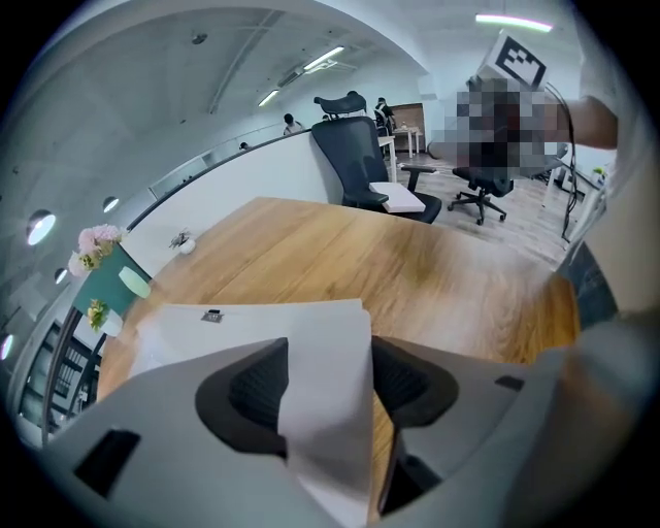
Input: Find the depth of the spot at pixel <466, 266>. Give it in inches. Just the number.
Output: 6.8
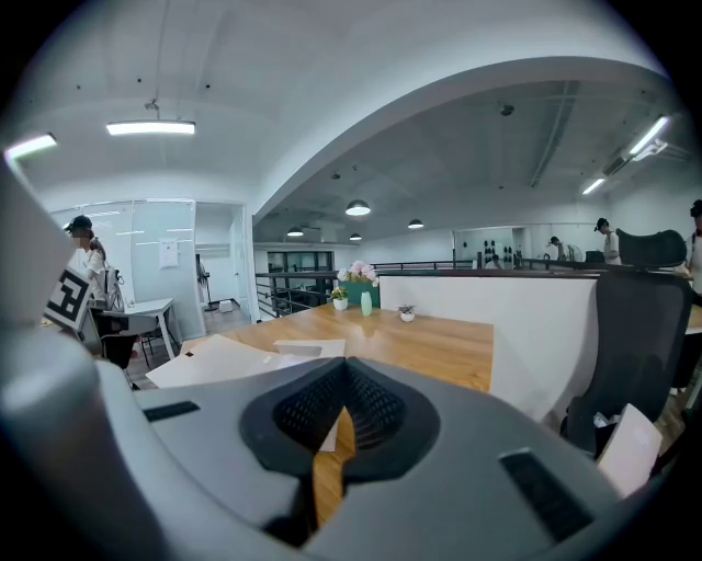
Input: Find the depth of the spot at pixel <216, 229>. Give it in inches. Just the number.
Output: 171.3
